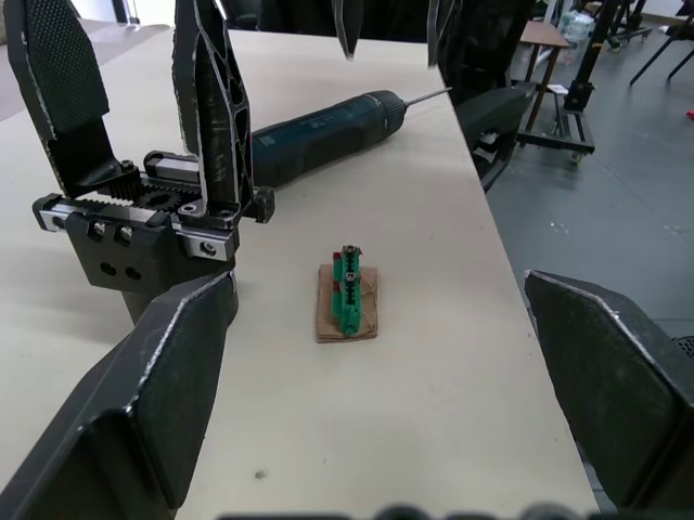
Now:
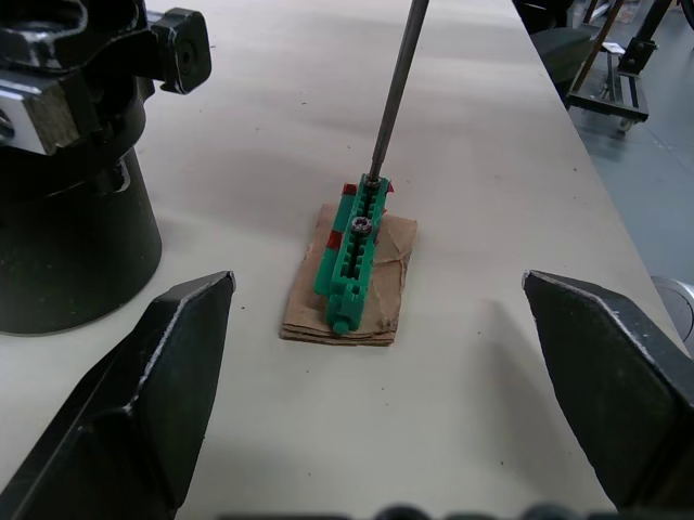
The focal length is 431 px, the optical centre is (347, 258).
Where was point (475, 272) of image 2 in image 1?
[420, 296]
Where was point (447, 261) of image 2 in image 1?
[403, 291]
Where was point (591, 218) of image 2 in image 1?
[491, 257]
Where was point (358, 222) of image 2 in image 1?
[349, 275]
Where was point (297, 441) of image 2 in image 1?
[332, 386]
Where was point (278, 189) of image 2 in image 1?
[299, 257]
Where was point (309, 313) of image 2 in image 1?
[331, 327]
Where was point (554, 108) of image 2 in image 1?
[474, 182]
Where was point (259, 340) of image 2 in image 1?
[304, 342]
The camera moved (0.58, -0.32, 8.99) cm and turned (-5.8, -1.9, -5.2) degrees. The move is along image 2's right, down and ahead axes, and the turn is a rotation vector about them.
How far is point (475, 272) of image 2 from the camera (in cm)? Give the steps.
Match in image 1: (420, 296)
Lens distortion: small
Without the rotation = (420, 296) rotated by (5.8, 1.9, 5.2) degrees = (433, 260)
Shift in x = 433 - 475 = -42 px
Pixels from centre = 433 - 347 = 86 px
Depth = (focal length * move right - pixels from centre * move ahead) / shift = (431 * 0.58 - 86 * 8.99) / (-42) = (249.98 - 773.14) / (-42) = -523.16 / (-42) = 12.5 cm
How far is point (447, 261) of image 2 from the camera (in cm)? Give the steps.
Match in image 1: (403, 291)
Lens distortion: small
Without the rotation = (403, 291) rotated by (5.8, 1.9, 5.2) degrees = (416, 253)
Shift in x = 416 - 447 = -31 px
Pixels from centre = 416 - 347 = 69 px
Depth = (focal length * move right - pixels from centre * move ahead) / shift = (431 * 0.58 - 69 * 8.99) / (-31) = (249.98 - 620.31) / (-31) = -370.33 / (-31) = 11.9 cm
